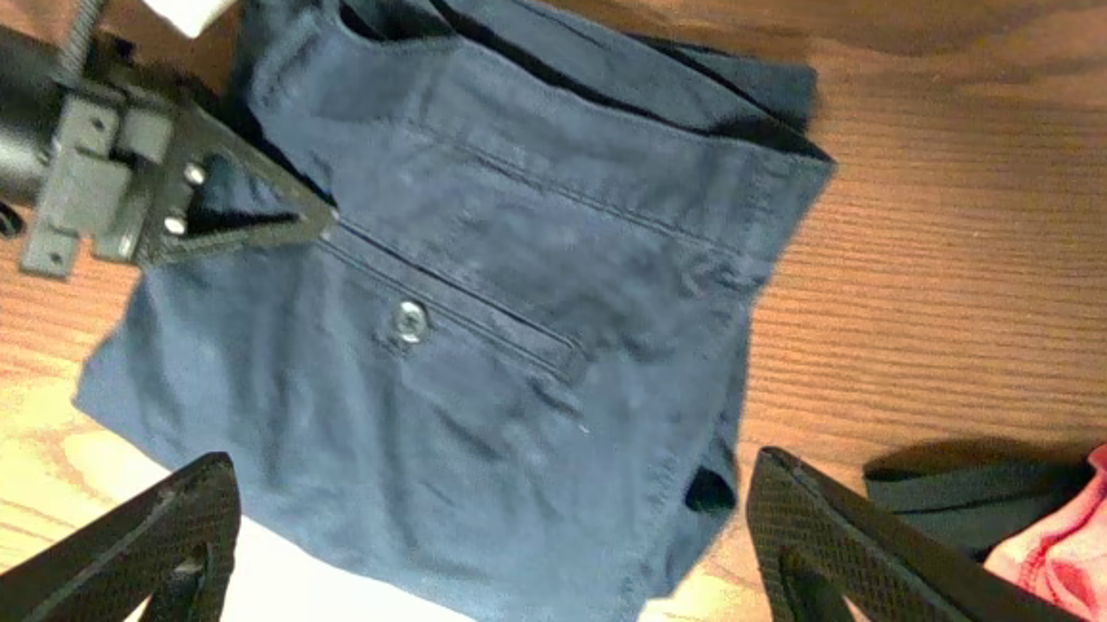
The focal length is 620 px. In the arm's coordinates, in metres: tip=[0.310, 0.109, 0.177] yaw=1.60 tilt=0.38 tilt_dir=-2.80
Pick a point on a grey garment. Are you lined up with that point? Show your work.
Grey garment: pixel (458, 372)
Spot straight below the gripper: (539, 335)
Gap right in the image ≈ -0.035 m
Gap up in the image ≈ -0.017 m
Image right, in the arm's axes = (cos(yaw), sin(yaw)) = (cos(1.60), sin(1.60)) = (-0.029, 1.000)
Image up, in the arm's axes = (-sin(yaw), cos(yaw)) = (-1.000, -0.029)
Move = gap right × image right + gap up × image up = -0.035 × (-0.029, 1.000) + (-0.017) × (-1.000, -0.029) = (0.018, -0.035) m
New position = tip + move = (0.310, 0.109) + (0.018, -0.035) = (0.328, 0.074) m
Length of the move = √(0.018² + (-0.035)²) = 0.039 m
Lined up (within 0.02 m)? 0.039 ≥ 0.02, so no
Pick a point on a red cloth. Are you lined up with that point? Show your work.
Red cloth: pixel (1054, 557)
Spot straight below the gripper: (539, 335)
Gap right in the image ≈ 0.194 m
Gap up in the image ≈ -0.079 m
Image right, in the arm's axes = (cos(yaw), sin(yaw)) = (cos(1.60), sin(1.60)) = (-0.029, 1.000)
Image up, in the arm's axes = (-sin(yaw), cos(yaw)) = (-1.000, -0.029)
Move = gap right × image right + gap up × image up = 0.194 × (-0.029, 1.000) + (-0.079) × (-1.000, -0.029) = (0.073, 0.196) m
New position = tip + move = (0.310, 0.109) + (0.073, 0.196) = (0.383, 0.305) m
Length of the move = √(0.073² + 0.196²) = 0.209 m
Lined up (within 0.02 m)? 0.209 ≥ 0.02, so no
